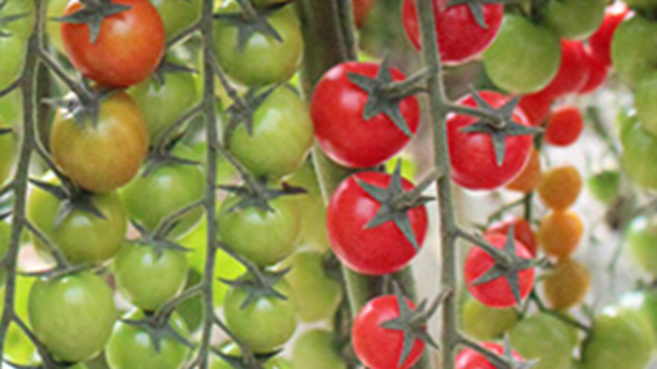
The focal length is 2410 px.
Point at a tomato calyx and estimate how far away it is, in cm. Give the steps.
Location: (493, 121)
Endpoints: (449, 105), (540, 134)
Size in the image = √((540 - 449)² + (134 - 105)²) = 96 px
Physical size ≈ 2.3 cm
Depth = focal length · physical size / size in the image = 2410 · 2.3 / 96 = 57.7 cm
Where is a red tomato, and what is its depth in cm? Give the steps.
Location: (355, 120)
Endpoints: (322, 75), (395, 155)
Size in the image = √((395 - 322)² + (155 - 75)²) = 108 px
Physical size ≈ 2.6 cm
Depth = focal length · physical size / size in the image = 2410 · 2.6 / 108 = 58.0 cm
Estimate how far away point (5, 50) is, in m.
0.506
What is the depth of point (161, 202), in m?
0.555
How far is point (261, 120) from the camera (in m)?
0.561
